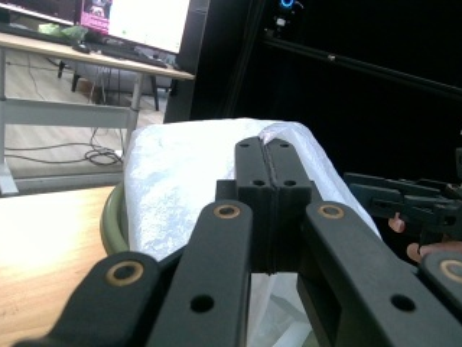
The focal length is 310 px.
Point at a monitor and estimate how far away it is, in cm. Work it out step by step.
Position in the image: (143, 22)
Edge pixels: (84, 26), (184, 26)
Size in pixels = 184 - 84 = 100 px
Physical size ≈ 55.0 cm
Distance = focal length · physical size / size in pixels = 310 · 55.0 / 100 = 170.5 cm
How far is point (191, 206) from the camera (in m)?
0.164
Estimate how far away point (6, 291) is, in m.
0.348
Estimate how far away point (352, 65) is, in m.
1.271
